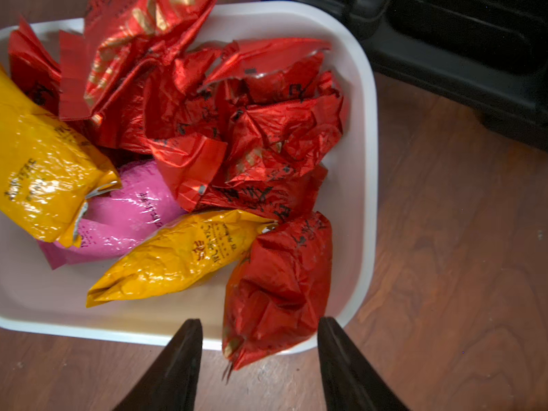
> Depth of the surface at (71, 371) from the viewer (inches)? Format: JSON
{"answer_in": 7.7}
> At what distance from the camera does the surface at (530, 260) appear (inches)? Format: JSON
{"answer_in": 6.8}
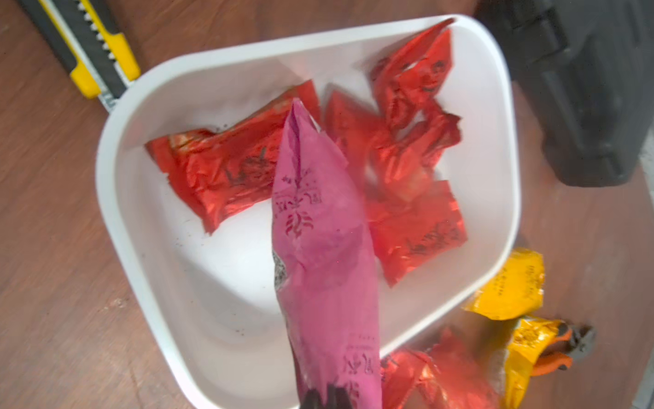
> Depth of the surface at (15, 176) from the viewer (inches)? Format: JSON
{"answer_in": 5.9}
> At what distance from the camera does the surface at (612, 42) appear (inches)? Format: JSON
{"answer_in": 11.2}
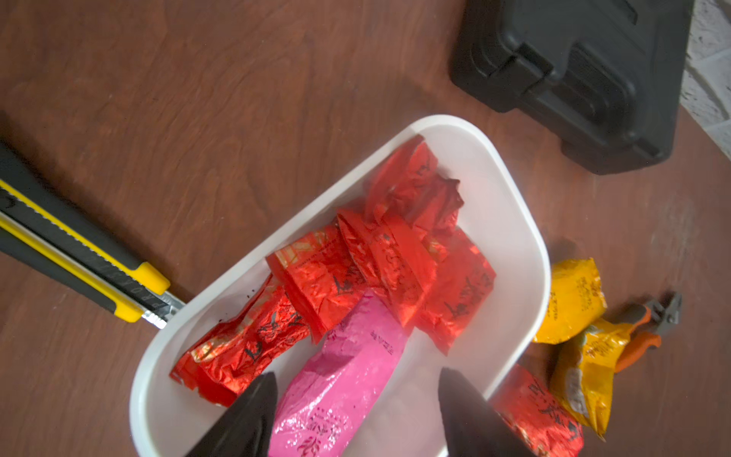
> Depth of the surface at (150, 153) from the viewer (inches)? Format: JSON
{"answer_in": 6.6}
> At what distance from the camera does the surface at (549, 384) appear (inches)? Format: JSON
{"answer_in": 10.8}
